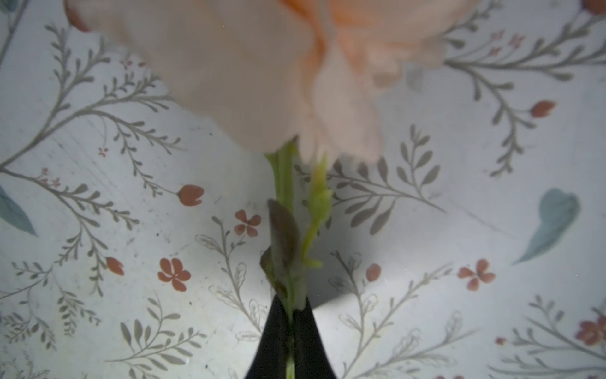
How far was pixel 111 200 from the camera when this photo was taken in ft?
0.314

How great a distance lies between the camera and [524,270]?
8.0 centimetres

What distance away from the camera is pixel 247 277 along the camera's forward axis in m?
0.096

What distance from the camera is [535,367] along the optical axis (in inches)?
3.48

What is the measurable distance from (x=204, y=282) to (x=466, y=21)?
13.5 centimetres

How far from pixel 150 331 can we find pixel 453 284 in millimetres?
146

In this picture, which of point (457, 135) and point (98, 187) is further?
point (98, 187)

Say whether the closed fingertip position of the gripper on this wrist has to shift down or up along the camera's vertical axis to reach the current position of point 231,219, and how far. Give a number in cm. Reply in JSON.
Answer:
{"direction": "up", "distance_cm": 3.7}

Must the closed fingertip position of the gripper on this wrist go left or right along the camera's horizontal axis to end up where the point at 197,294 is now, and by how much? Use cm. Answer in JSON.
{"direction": "left", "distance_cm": 4.4}

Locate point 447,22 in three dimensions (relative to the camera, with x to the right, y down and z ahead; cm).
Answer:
(4.8, -4.6, 6.5)

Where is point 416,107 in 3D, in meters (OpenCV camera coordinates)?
(0.042, -0.024, 0.072)

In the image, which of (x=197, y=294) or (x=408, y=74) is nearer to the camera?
(x=408, y=74)

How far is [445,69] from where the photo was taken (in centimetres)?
6.8

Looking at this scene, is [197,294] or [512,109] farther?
[197,294]

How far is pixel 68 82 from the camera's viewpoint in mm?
85

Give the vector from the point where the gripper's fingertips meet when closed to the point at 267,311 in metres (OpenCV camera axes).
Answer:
(-0.010, 0.005, 0.005)

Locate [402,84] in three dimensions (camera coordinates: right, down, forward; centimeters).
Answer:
(3.7, -3.1, 7.1)

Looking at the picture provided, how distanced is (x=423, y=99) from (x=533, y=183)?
0.154 ft

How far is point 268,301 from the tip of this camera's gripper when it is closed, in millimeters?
10

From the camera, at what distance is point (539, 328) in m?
0.084

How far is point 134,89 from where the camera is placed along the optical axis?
8.3cm

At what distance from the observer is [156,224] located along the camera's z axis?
3.77 inches

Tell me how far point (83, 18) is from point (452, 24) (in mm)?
128

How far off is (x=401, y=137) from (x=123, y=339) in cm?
16.6

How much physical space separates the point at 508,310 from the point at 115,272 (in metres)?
0.175
